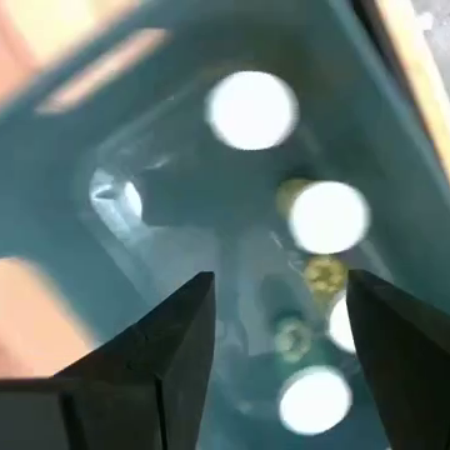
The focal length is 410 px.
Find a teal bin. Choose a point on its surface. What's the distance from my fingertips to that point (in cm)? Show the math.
Where the fingertips would meet: at (290, 291), depth ≈ 10.9 cm
Teal bin: at (101, 189), depth ≈ 19.7 cm
Ahead = object depth - fingertip depth = 19.7 - 10.9 = 8.8 cm
Right of the fingertips ≈ -8.3 cm
Down from the fingertips ≈ -3.4 cm
Distance = sqrt(ahead^2 + right^2 + down^2) = sqrt(8.8^2 + (-8.3)^2 + (-3.4)^2) = 12.6 cm
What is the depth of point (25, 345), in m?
0.212
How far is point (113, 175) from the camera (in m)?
0.196
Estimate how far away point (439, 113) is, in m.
0.192
